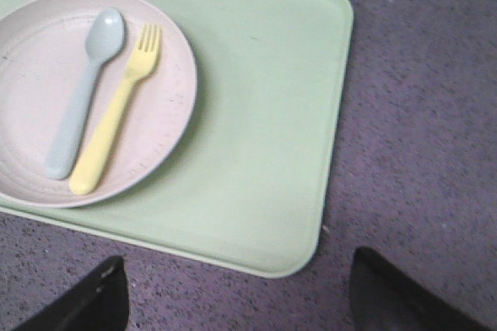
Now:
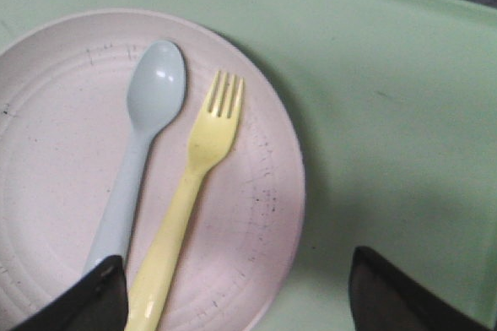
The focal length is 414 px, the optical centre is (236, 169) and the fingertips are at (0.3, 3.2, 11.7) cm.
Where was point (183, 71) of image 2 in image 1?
[123, 27]
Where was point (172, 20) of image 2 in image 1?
out of view
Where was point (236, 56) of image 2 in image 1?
[157, 12]
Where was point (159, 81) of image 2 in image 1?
[107, 32]
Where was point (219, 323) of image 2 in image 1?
[145, 175]
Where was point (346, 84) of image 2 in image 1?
[230, 34]
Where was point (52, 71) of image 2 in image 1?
[37, 32]
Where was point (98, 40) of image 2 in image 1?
[69, 12]
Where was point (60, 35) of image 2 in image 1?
[44, 8]
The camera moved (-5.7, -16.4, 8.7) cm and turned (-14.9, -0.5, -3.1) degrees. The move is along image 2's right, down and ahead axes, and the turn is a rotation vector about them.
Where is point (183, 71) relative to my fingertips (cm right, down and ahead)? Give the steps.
Match in image 1: (123, 27)
Lens distortion: small
Corrected for the turn = (123, 27) rotated by (14.9, 0.5, 3.1) degrees = (123, -115)
Parallax in y = -115 − 71 = -186 px
Pixels from centre = -115 − 169 = -284 px
Depth = (focal length × move down − pixels from centre × move ahead) ÷ parallax = (414 × (-16.4) − (-284) × 8.7) ÷ (-186) = (-6789.6 − (-2470.8)) ÷ (-186) = -4318.8 ÷ (-186) = 23.2 cm
Right of the camera = (x − centre x) × depth ÷ focal length = (183 − 236) × 23.2 ÷ 414 = -3.0 cm
Down from the camera = (y − centre y) × depth ÷ focal length = (71 − 169) × 23.2 ÷ 414 = -5.5 cm
Offset = (right, down, depth) − fingertips = (-3.0, -5.5, 23.2) − (0.3, 3.2, 11.7) = (-3.3, -8.7, 11.5) cm
Between the fingers? no
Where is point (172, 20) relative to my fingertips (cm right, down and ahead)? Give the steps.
Match in image 1: out of view, so can't triangulate
Estimated depth ≈ 22.5 cm
Right of the camera = (x − centre x) × depth ÷ focal length = (172 − 236) × 22.5 ÷ 414 = -3.5 cm
Down from the camera = (y − centre y) × depth ÷ focal length = (20 − 169) × 22.5 ÷ 414 = -8.1 cm
Offset = (right, down, depth) − fingertips = (-3.5, -8.1, 22.5) − (0.3, 3.2, 11.7) = (-3.8, -11.3, 10.8) cm
Between the fingers? no
